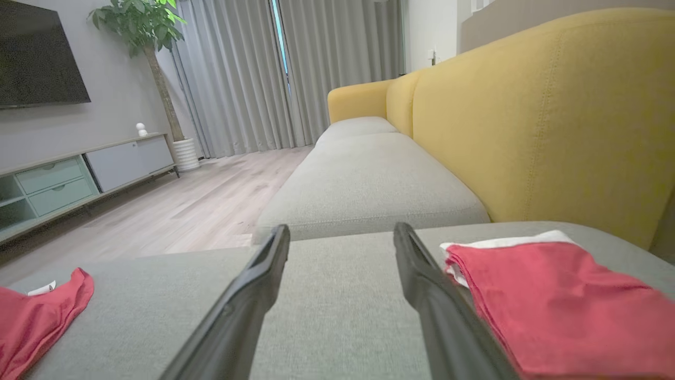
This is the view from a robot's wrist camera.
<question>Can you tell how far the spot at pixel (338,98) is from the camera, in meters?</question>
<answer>2.66 metres</answer>
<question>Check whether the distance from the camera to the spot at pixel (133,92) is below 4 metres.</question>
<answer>yep</answer>
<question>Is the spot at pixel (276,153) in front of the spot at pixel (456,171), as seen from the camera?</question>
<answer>nope</answer>
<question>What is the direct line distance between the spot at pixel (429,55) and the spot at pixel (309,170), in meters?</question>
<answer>1.81 metres</answer>
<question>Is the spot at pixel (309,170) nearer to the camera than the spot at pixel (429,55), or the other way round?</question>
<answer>the spot at pixel (309,170)</answer>
